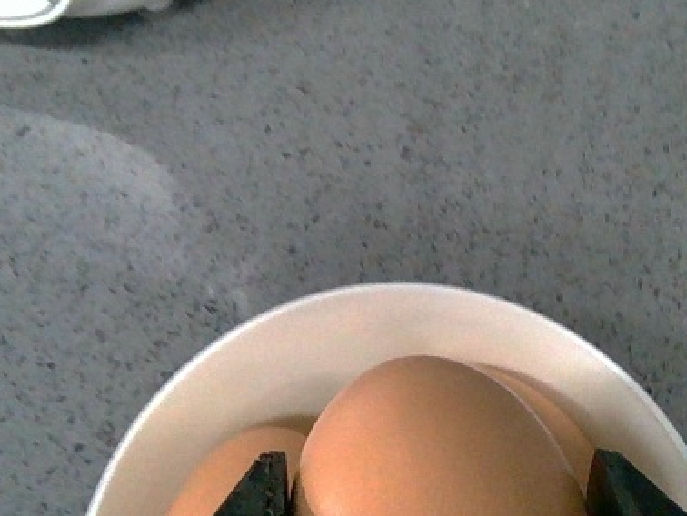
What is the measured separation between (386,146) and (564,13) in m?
0.097

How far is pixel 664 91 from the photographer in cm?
25.3

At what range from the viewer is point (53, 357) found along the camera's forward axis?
217mm

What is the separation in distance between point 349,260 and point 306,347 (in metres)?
0.069

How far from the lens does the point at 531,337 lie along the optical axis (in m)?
0.147

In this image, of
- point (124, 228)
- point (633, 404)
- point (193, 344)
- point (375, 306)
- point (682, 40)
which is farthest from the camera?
point (682, 40)

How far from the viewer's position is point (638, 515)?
8.0 cm

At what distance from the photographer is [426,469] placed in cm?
8.3

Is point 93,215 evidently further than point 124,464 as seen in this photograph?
Yes

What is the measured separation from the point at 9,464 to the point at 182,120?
13.5 centimetres

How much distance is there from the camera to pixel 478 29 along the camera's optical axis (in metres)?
0.285

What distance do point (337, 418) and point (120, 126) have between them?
0.691 ft

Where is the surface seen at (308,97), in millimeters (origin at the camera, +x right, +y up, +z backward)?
(-13, 59, -273)

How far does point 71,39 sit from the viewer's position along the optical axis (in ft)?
1.026

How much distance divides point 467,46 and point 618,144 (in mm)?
73

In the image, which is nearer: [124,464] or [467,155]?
[124,464]

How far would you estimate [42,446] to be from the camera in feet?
0.653

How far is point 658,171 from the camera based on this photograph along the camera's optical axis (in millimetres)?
232

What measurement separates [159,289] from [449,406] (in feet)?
0.506

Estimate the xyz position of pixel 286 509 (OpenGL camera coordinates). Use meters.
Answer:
(-0.007, -0.033, -0.091)

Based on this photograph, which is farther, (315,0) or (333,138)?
(315,0)

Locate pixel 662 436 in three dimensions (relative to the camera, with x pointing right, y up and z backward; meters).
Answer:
(0.059, -0.033, -0.130)

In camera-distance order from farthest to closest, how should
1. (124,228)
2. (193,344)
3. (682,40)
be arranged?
(682,40)
(124,228)
(193,344)
